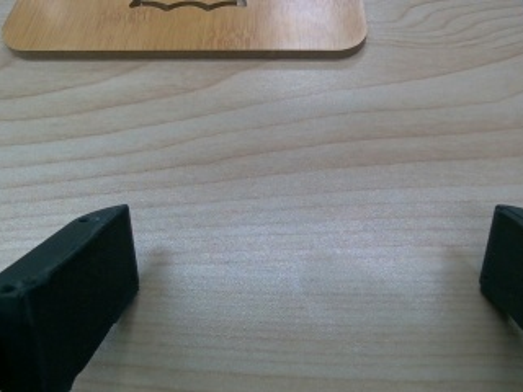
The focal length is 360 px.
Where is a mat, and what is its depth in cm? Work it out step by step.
Pixel: (187, 28)
Opposite edges: (4, 26), (366, 26)
Apparent size = 366 - 4 = 362 px
Real size ~ 14.0 cm
Depth = focal length * real size / apparent size = 360 * 14.0 / 362 = 13.9 cm
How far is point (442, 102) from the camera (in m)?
0.124
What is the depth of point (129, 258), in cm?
8.0
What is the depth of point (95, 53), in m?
0.132
